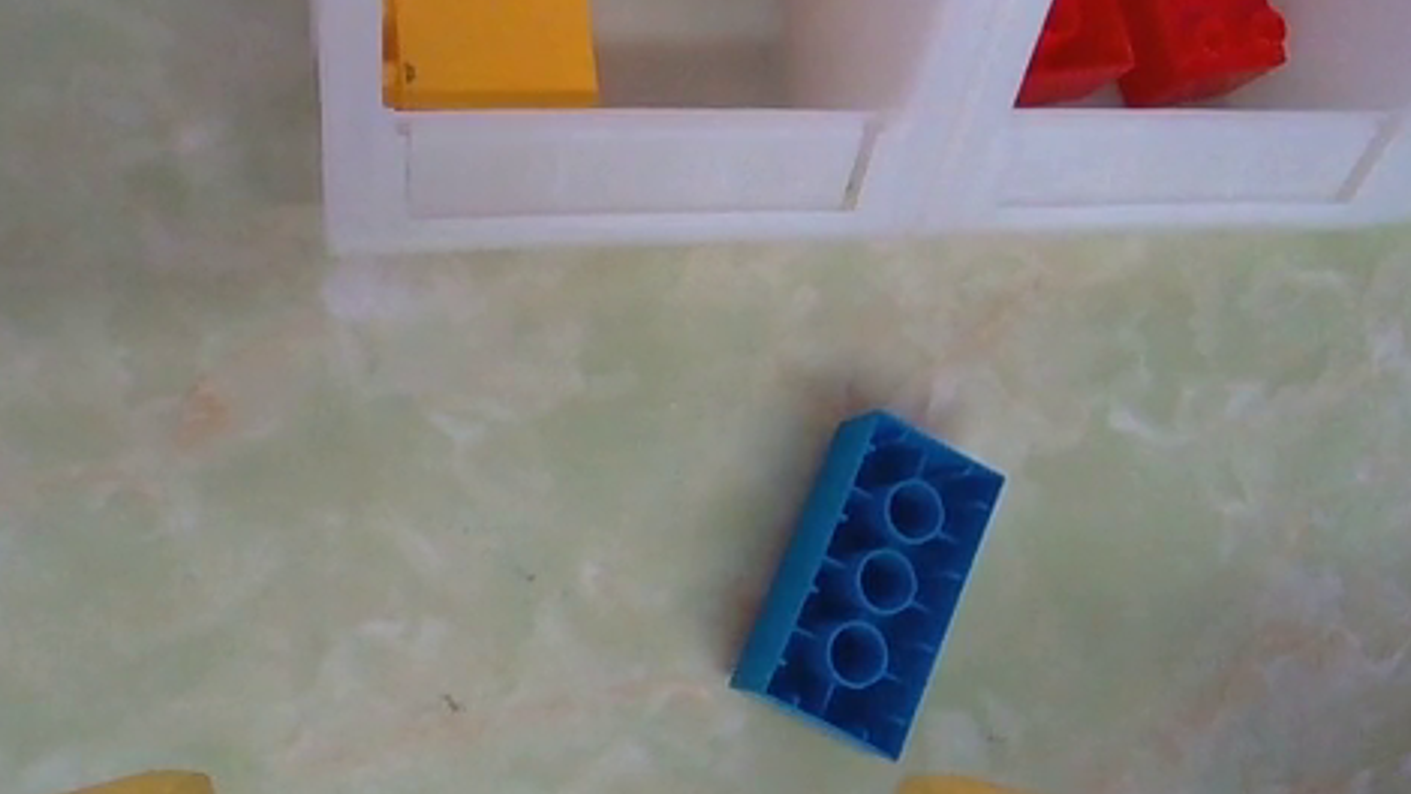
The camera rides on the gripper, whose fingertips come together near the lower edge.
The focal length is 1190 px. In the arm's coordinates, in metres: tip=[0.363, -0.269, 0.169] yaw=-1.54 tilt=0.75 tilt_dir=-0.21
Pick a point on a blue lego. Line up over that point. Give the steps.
Blue lego: pixel (843, 648)
Where the gripper would land: (395, 686)
Offset right in the image ~ 0.090 m
Offset up in the image ~ 0.009 m
Image right, in the arm's axes = (cos(yaw), sin(yaw)) = (cos(-1.54), sin(-1.54)) = (0.031, -1.000)
Image up, in the arm's axes = (-sin(yaw), cos(yaw)) = (1.000, 0.031)
Move = offset right * image right + offset up * image up = 0.090 * (0.031, -1.000) + 0.009 * (1.000, 0.031) = (0.012, -0.090) m
Goal = tip + move = (0.363, -0.269) + (0.012, -0.090) = (0.375, -0.359) m
Length of the move = sqrt(0.012**2 + (-0.090)**2) = 0.091 m
Lined up to begin with (within 0.02 m)? 0.091 >= 0.02, so no
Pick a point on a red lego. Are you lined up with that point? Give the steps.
Red lego: pixel (1204, 28)
Where the gripper would land: (395, 686)
Offset right in the image ~ 0.180 m
Offset up in the image ~ 0.152 m
Image right, in the arm's axes = (cos(yaw), sin(yaw)) = (cos(-1.54), sin(-1.54)) = (0.031, -1.000)
Image up, in the arm's axes = (-sin(yaw), cos(yaw)) = (1.000, 0.031)
Move = offset right * image right + offset up * image up = 0.180 * (0.031, -1.000) + 0.152 * (1.000, 0.031) = (0.158, -0.175) m
Goal = tip + move = (0.363, -0.269) + (0.158, -0.175) = (0.521, -0.444) m
Length of the move = sqrt(0.158**2 + (-0.175)**2) = 0.236 m
Lined up (within 0.02 m)? 0.236 >= 0.02, so no
